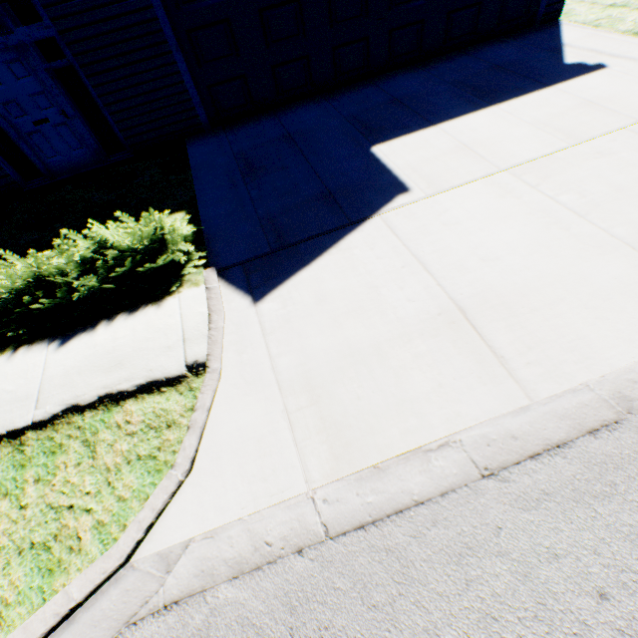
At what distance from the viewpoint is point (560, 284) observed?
3492mm

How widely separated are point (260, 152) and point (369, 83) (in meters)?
3.56

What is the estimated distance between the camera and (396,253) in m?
4.20

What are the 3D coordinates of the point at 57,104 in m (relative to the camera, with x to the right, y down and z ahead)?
(-5.25, -4.31, 6.39)

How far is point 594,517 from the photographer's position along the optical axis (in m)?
2.33

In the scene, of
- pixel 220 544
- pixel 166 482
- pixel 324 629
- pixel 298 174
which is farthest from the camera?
pixel 298 174

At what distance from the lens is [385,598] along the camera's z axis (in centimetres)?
226

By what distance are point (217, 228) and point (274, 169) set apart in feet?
5.82

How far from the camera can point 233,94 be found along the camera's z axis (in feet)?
23.8

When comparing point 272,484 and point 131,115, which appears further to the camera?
point 131,115

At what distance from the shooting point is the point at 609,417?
270 cm

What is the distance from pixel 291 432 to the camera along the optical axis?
3035 mm

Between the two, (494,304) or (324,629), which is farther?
(494,304)

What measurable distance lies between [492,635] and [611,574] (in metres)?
0.91

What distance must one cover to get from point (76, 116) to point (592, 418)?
971cm

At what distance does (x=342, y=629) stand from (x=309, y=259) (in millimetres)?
3712

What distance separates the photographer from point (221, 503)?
2777mm

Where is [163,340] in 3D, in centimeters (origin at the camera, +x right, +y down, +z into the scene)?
(-188, 26, 387)

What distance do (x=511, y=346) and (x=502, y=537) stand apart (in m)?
1.68

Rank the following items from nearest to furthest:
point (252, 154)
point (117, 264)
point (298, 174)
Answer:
point (117, 264) < point (298, 174) < point (252, 154)

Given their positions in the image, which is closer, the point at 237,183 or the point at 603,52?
the point at 237,183

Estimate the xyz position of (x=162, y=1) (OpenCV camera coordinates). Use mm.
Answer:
(-2866, -5832, 5859)

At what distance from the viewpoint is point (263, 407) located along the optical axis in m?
3.22
